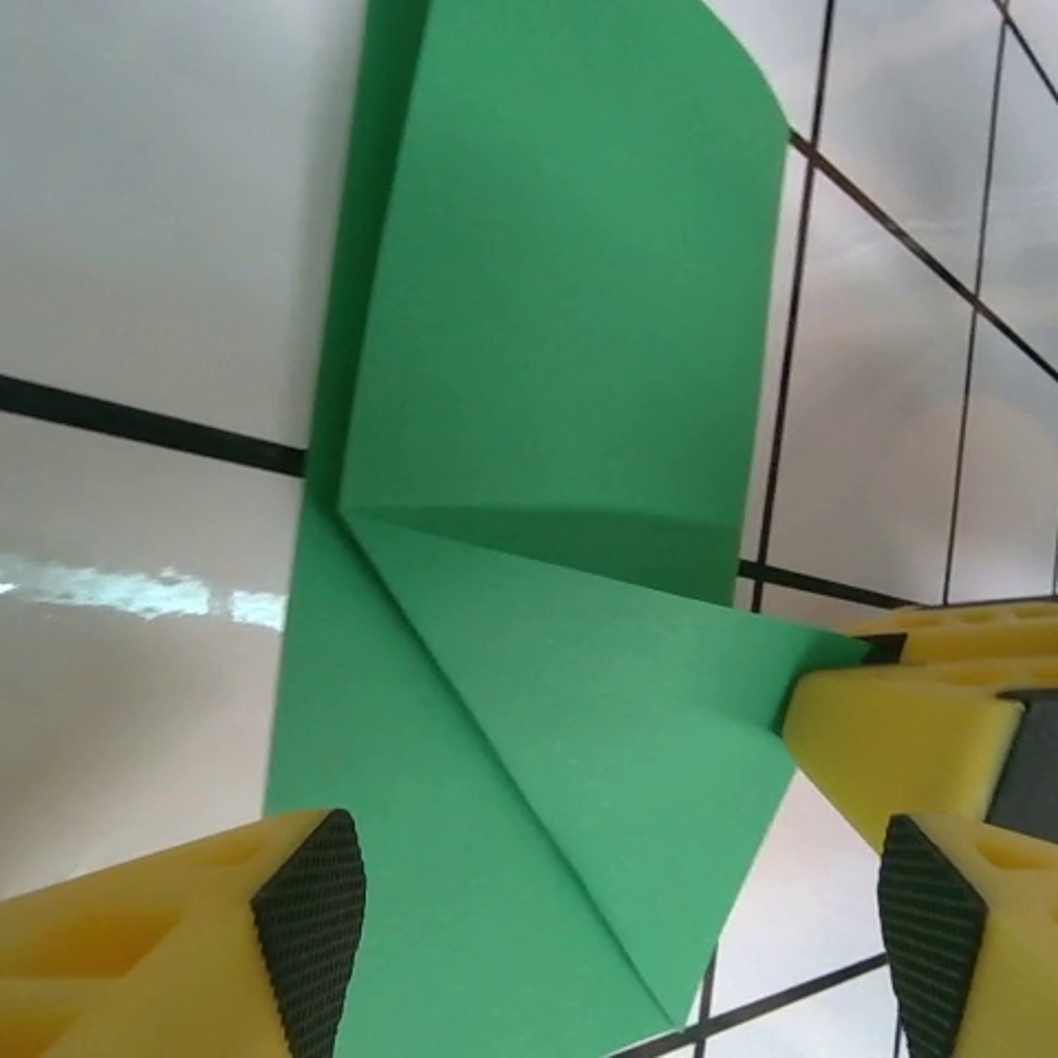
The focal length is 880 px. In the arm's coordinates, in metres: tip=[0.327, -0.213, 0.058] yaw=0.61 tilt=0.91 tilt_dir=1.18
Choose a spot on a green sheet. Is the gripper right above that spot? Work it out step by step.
Green sheet: at (527, 684)
Going straight down, the gripper lands at: (372, 762)
Error right in the picture ≈ 0.023 m
Error up in the picture ≈ 0.010 m
Picture right, in the arm's axes = (cos(yaw), sin(yaw)) = (cos(0.61), sin(0.61)) = (0.820, 0.573)
Picture up, in the arm's axes = (-sin(yaw), cos(yaw)) = (-0.573, 0.820)
Move = error right * picture right + error up * picture up = 0.023 * (0.820, 0.573) + 0.010 * (-0.573, 0.820) = (0.013, 0.021) m
Goal = tip + move = (0.327, -0.213) + (0.013, 0.021) = (0.340, -0.192) m
Length of the move = sqrt(0.013^2 + 0.021^2) = 0.025 m
Lined up (within 0.02 m)? 0.025 >= 0.02, so no
